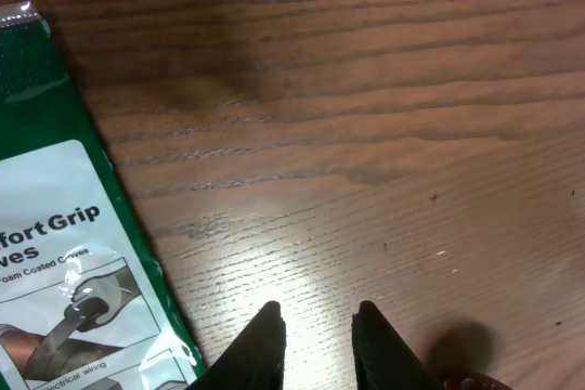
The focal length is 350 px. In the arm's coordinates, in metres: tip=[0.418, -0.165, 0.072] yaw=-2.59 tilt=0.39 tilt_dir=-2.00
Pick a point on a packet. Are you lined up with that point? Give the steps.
Packet: at (75, 324)
Where the gripper would land: (262, 226)
Error right in the picture ≈ -0.078 m
Error up in the picture ≈ -0.029 m
Picture right, in the arm's axes = (cos(yaw), sin(yaw)) = (cos(-2.59), sin(-2.59)) = (-0.852, -0.524)
Picture up, in the arm's axes = (-sin(yaw), cos(yaw)) = (0.524, -0.852)
Move = error right · picture right + error up · picture up = -0.078 · (-0.852, -0.524) + (-0.029) · (0.524, -0.852) = (0.051, 0.066) m
Target = tip + move = (0.418, -0.165) + (0.051, 0.066) = (0.469, -0.099) m
Length of the move = √(0.051² + 0.066²) = 0.083 m
Lined up (within 0.02 m)? 0.083 ≥ 0.02, so no
